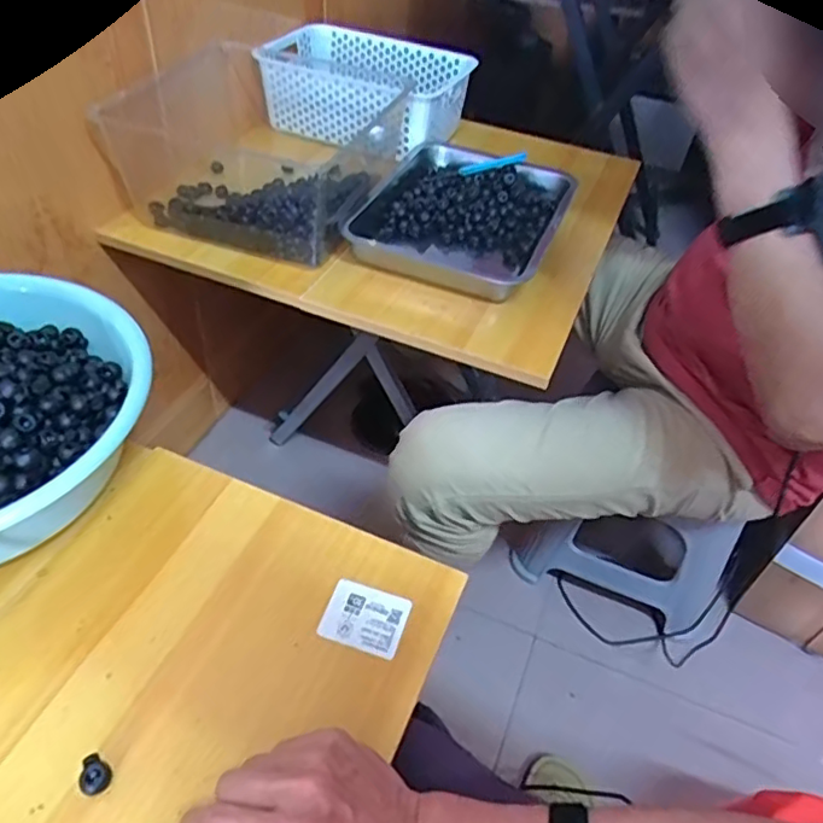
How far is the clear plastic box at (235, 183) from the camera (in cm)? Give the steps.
Edges: (89, 111), (383, 177)
True size ≈ 40.3 cm
Apparent size = √((383 - 89)² + (177 - 111)²) = 301 px
Focal length ≈ 670 px
Depth = focal length · true size / apparent size = 670 · 40.3 / 301 = 89.7 cm
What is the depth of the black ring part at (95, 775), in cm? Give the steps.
Edges: (95, 753), (95, 796)
True size ≈ 2.6 cm
Apparent size = 796 - 753 = 43 px
Depth = focal length · true size / apparent size = 670 · 2.6 / 43 = 40.5 cm
